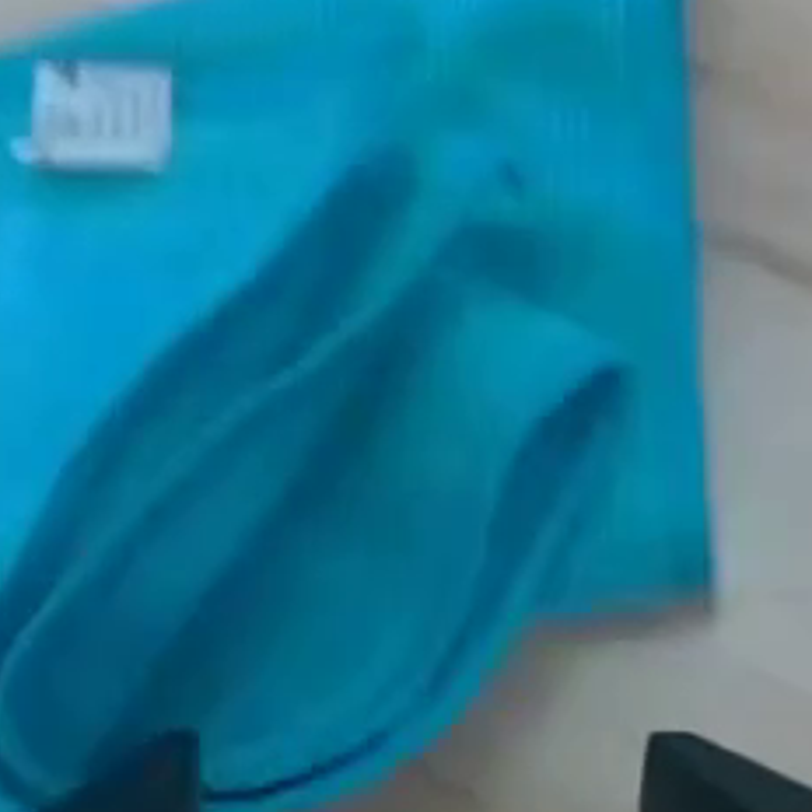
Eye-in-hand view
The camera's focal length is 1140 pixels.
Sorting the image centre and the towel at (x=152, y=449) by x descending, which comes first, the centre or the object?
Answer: The centre.
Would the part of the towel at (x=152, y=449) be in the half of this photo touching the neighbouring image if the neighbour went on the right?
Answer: No.
